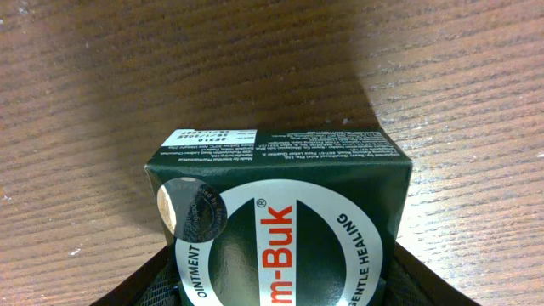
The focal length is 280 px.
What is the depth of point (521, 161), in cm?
8.8
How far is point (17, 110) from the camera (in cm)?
8.2
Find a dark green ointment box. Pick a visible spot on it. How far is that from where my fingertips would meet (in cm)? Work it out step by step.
Where the fingertips would meet: pixel (271, 251), depth ≈ 9.5 cm
Dark green ointment box: pixel (280, 201), depth ≈ 6.3 cm
Forward = object depth - fingertip depth = 6.3 - 9.5 = -3.2 cm
Right of the fingertips ≈ 0.2 cm
Down from the fingertips ≈ -2.3 cm
Straight-line distance = √(forward² + right² + down²) = √((-3.2)² + 0.2² + (-2.3)²) = 3.9 cm
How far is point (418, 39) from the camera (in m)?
0.073
